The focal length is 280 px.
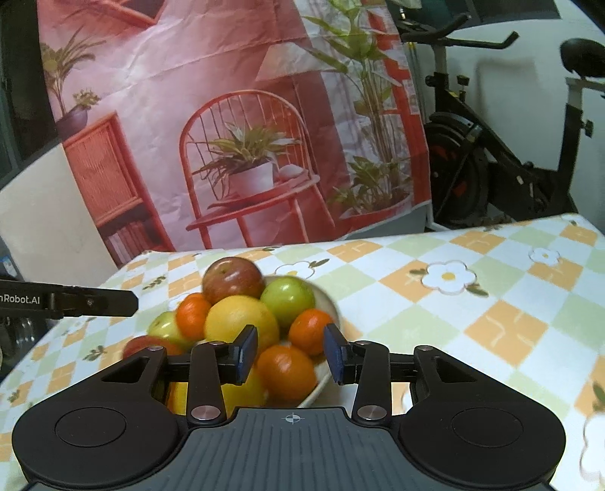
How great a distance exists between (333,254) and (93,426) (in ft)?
1.09

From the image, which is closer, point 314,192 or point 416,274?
point 416,274

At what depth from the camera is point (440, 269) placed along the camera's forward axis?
25.8cm

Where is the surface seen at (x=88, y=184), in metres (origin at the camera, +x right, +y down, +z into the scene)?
(-0.614, -0.244, 0.677)

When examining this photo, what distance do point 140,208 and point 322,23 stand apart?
2.848 feet

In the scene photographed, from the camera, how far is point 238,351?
10.6cm

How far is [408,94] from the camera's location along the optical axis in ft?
2.90

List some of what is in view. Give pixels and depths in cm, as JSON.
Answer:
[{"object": "red chair", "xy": [246, 170], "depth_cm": 83.7}, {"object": "orange", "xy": [287, 371], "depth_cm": 16.9}]

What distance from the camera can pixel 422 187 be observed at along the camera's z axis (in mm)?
1066

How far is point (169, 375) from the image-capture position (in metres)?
0.09

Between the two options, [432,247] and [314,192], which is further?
[314,192]

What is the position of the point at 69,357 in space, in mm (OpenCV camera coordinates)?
(-329, 140, 309)

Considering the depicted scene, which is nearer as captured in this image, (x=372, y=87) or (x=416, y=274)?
(x=416, y=274)

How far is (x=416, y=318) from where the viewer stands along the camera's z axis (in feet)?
0.70

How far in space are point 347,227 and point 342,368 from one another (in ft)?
3.19

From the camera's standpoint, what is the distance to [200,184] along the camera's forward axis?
31.89 inches

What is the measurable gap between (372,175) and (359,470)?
105.3cm

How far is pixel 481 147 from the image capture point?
0.83m
